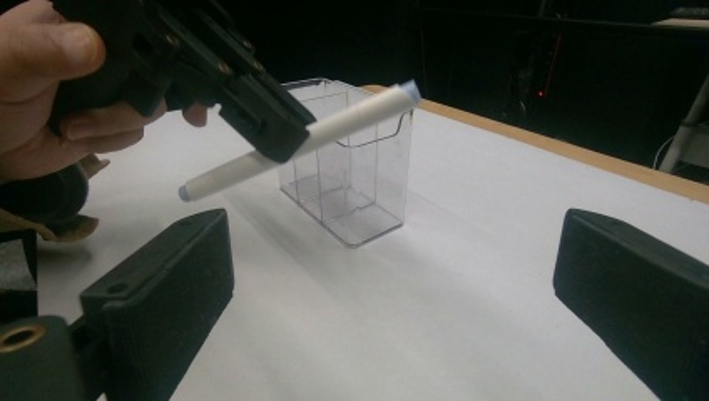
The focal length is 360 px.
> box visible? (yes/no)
yes
